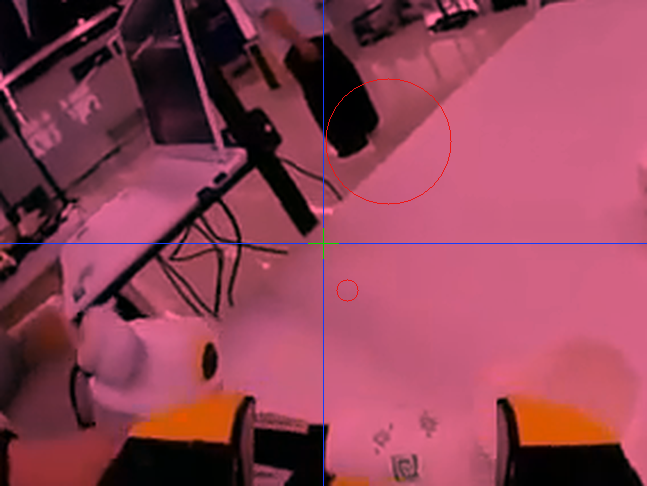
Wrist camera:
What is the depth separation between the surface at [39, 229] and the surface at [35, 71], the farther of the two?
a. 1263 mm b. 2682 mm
b.
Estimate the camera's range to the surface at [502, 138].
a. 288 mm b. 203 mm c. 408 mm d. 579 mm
d.
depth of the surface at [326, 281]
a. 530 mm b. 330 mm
a.
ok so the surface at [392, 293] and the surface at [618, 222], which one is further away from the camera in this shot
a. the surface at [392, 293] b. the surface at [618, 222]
a.
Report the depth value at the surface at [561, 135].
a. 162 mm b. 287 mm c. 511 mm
c.
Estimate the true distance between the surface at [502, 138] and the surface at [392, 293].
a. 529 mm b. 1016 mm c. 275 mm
c.
